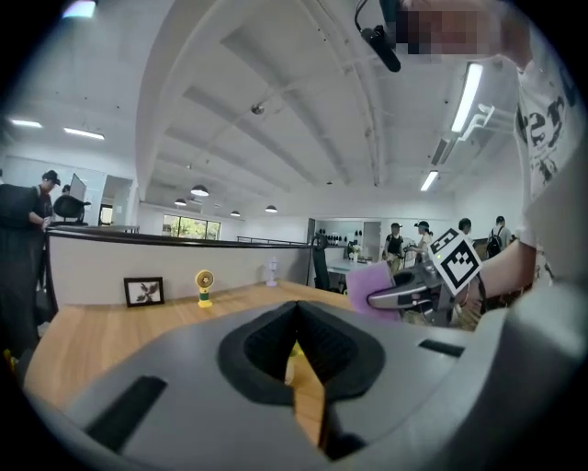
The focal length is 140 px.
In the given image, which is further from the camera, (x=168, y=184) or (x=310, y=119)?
(x=168, y=184)

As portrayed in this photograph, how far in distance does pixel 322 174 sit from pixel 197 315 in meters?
5.04

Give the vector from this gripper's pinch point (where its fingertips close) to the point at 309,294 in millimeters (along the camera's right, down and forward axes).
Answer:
(77, 302, 641)

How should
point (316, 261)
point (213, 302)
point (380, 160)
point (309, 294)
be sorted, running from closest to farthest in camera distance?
1. point (213, 302)
2. point (309, 294)
3. point (316, 261)
4. point (380, 160)

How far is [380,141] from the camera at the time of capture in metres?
2.39

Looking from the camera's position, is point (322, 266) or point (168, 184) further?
point (168, 184)

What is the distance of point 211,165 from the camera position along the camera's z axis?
3909 mm

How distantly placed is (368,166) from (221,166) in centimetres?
467.5

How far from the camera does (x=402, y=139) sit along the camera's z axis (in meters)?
2.20

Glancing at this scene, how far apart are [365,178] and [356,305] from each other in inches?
204.28

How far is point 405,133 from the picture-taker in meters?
2.02

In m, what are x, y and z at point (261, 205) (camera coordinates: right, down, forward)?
(-1.457, -1.210, 5.958)

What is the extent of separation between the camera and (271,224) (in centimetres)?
584.2

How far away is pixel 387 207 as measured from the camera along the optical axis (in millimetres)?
4305

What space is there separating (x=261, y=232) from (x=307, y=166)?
3188 mm

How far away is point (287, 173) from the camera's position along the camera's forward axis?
4653mm

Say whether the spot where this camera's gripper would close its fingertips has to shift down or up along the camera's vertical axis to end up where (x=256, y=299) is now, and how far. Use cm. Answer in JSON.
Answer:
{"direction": "down", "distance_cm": 27.2}

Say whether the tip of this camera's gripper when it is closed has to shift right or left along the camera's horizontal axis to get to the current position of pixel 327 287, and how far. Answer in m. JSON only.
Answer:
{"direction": "right", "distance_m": 0.310}

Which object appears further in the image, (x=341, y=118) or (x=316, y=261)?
(x=341, y=118)

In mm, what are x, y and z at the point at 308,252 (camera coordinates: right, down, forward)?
(150, 212, 1483)

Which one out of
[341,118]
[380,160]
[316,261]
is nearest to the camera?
[316,261]

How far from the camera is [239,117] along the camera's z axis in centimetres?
235.4

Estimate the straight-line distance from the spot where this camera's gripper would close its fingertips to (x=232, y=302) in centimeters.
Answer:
59.1

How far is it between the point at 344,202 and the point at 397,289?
525.6 cm

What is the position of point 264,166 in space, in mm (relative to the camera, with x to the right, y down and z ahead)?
(-992, -2199, 4234)

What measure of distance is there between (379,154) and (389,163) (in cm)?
66.6

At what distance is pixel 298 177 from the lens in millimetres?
4849
